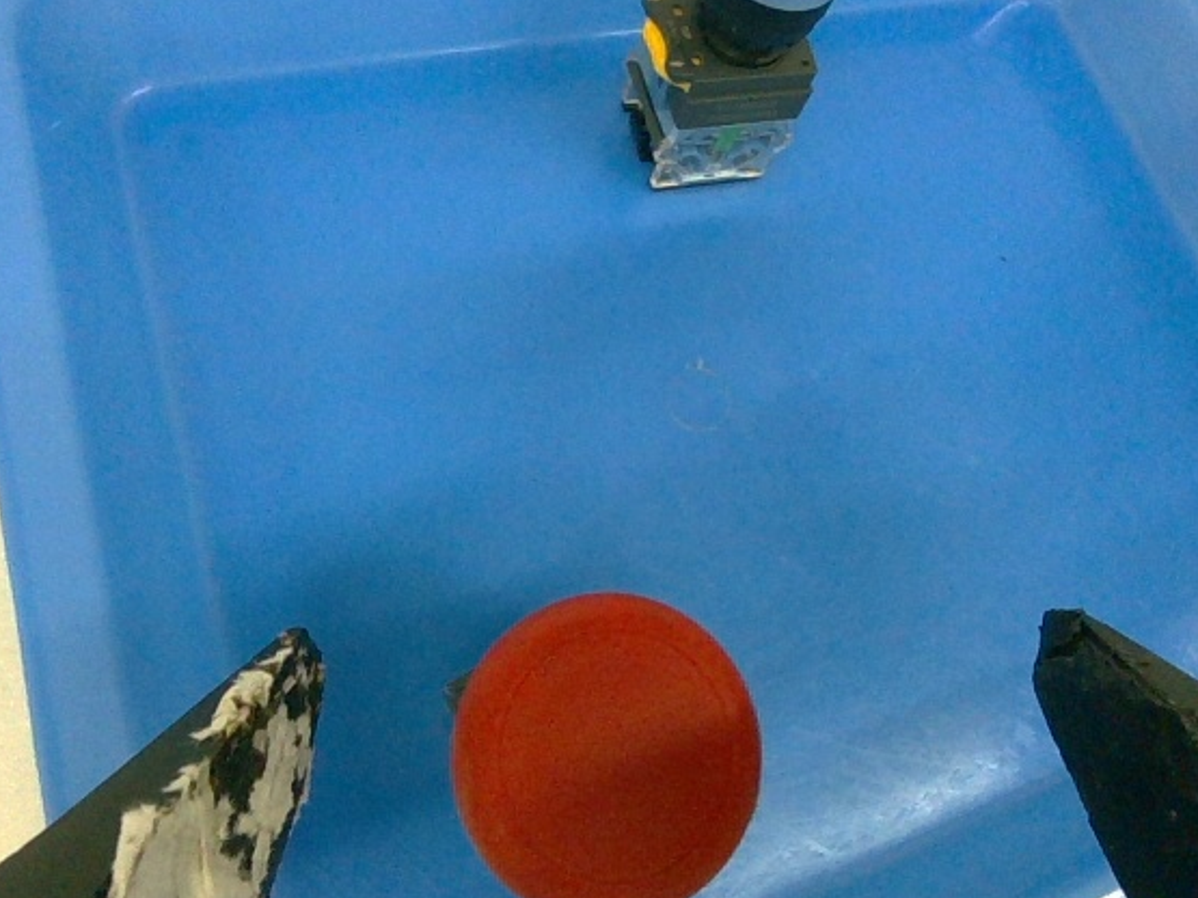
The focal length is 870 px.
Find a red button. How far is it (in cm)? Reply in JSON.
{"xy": [605, 754], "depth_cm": 10.5}
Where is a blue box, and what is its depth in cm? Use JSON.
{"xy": [55, 463], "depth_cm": 14.3}
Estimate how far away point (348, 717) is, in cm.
16.7
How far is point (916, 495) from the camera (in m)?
0.211
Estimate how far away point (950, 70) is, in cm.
26.3
